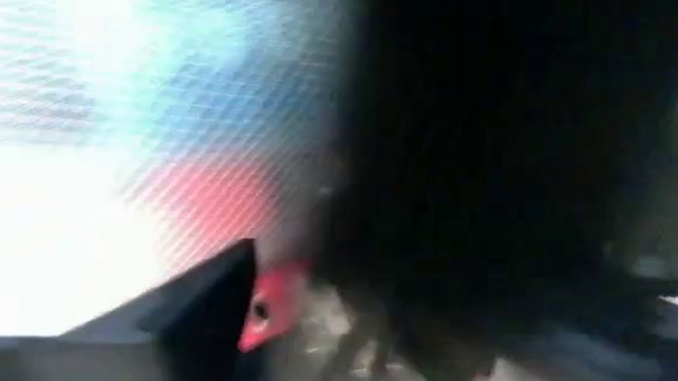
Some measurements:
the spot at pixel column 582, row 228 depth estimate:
90mm.
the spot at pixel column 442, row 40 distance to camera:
100mm.
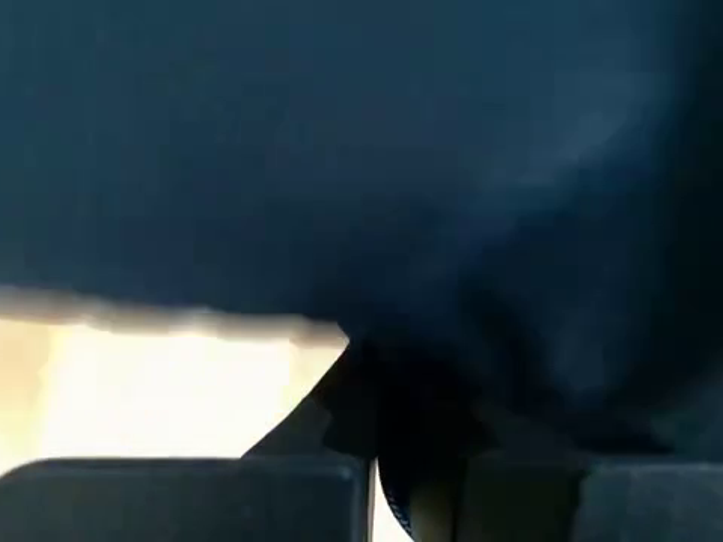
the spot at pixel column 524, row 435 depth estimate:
63mm.
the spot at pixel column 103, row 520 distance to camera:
35mm.
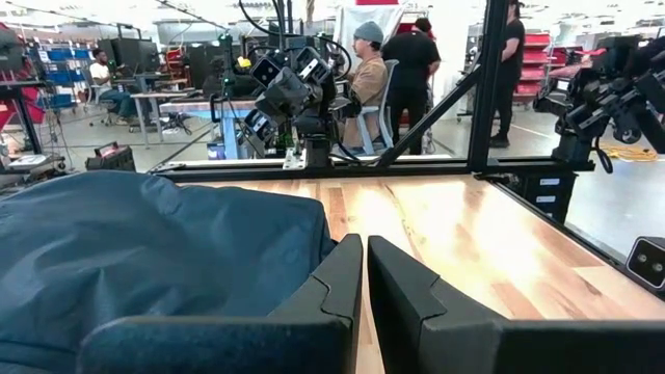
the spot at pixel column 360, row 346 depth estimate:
312mm.
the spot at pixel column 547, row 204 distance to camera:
825mm.
